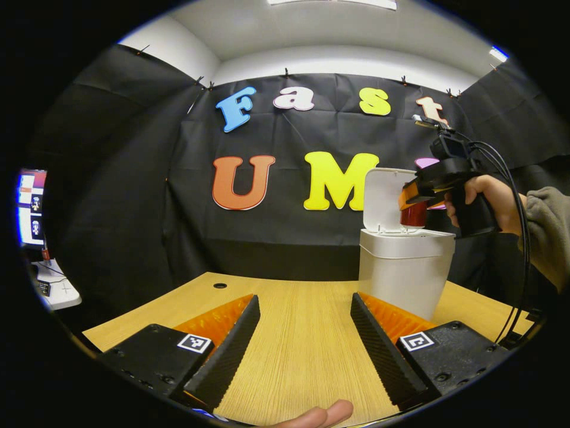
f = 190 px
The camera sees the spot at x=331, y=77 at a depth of 34.9 inches.
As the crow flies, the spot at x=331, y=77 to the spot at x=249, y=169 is 34.4 inches.
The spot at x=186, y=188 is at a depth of 33.0 inches.
